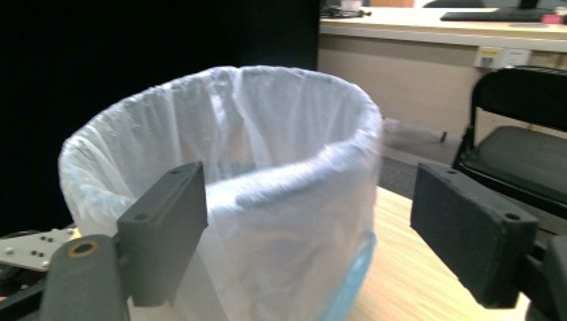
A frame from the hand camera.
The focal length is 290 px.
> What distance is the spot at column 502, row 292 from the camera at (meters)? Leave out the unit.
0.071
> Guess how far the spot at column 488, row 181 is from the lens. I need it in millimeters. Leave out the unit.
939
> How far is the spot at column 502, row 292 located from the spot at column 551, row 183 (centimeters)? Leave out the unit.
110.6
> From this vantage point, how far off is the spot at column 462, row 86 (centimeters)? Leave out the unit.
136.6
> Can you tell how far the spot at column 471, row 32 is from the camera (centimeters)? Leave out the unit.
123.8
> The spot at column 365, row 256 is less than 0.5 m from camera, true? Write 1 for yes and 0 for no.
1
